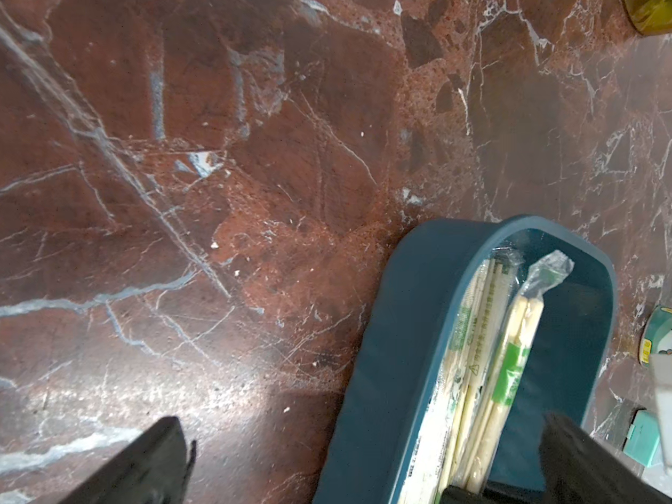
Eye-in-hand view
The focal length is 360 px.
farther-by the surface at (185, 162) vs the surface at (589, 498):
7 cm.
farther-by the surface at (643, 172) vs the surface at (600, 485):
28 cm.
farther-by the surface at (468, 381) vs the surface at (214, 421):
7 cm.
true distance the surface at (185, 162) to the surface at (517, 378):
17 cm.
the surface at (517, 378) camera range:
17 cm.
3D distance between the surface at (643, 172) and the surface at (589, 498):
41 cm.
